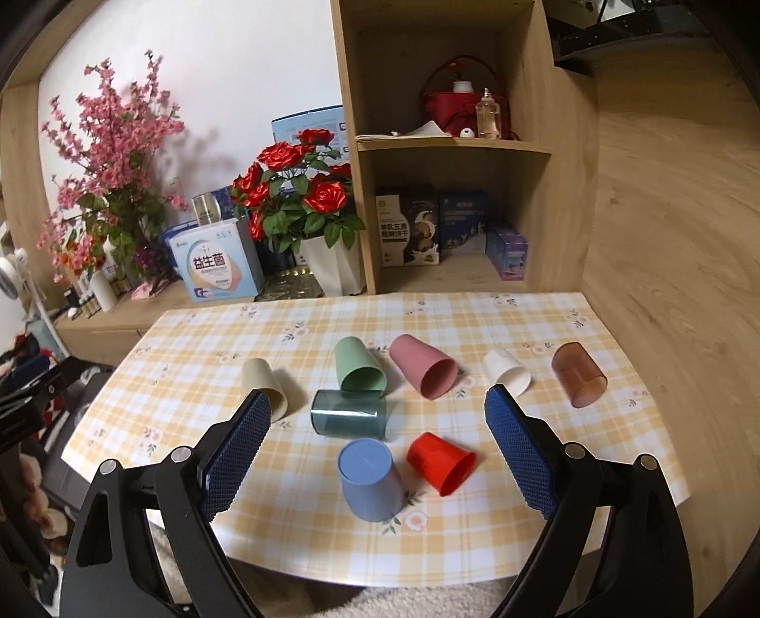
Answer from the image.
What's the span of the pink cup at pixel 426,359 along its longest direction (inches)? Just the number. 4.7
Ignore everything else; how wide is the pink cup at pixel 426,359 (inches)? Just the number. 2.5
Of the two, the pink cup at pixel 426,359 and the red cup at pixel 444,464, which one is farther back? pink cup
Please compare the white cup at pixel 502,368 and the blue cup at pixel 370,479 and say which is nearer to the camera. blue cup
